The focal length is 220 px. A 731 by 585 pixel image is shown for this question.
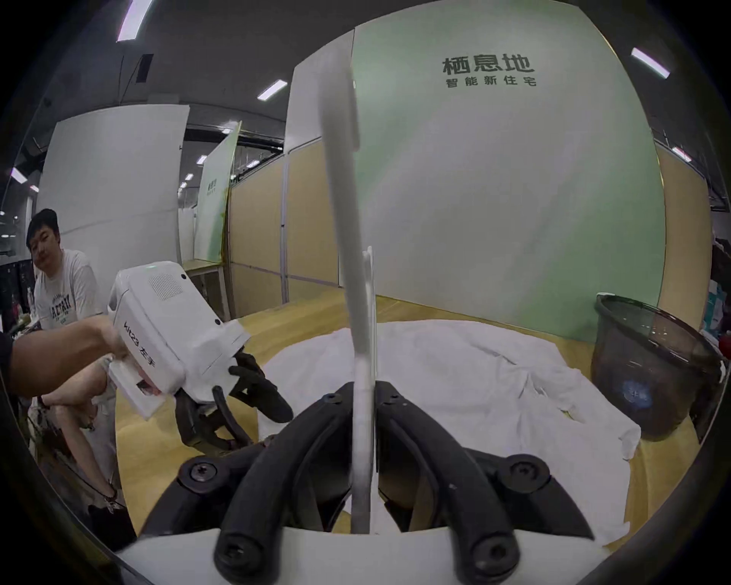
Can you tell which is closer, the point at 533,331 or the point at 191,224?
the point at 533,331

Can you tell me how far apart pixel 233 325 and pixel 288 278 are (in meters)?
0.953

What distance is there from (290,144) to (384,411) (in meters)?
1.247

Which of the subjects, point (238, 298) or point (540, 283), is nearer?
point (540, 283)

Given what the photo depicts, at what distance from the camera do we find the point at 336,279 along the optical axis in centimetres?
88.1

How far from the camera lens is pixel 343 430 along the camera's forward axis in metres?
0.075

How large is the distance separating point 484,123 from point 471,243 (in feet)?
1.212

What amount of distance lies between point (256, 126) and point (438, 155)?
6.520 meters

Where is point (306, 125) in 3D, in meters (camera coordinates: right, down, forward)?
(-0.289, -0.828, 0.834)

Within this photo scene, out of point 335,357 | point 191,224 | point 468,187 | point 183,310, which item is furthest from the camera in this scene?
point 191,224

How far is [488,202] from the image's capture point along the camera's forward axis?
0.495 m

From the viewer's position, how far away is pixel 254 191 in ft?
3.959

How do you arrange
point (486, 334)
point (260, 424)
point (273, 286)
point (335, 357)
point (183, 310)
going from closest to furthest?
1. point (183, 310)
2. point (260, 424)
3. point (335, 357)
4. point (486, 334)
5. point (273, 286)

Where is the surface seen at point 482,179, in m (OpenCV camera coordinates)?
(0.323, -0.312, 0.487)

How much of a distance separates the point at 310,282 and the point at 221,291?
131.6 cm

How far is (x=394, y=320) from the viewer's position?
567 mm

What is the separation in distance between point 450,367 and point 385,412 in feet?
1.066

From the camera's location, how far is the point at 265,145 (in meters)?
4.451

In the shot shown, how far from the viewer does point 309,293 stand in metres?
1.007

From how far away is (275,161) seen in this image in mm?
1013

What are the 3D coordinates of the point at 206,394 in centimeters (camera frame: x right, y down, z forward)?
(-14.3, 9.1, 14.7)

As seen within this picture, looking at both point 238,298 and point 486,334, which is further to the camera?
point 238,298

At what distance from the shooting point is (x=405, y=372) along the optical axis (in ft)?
1.150
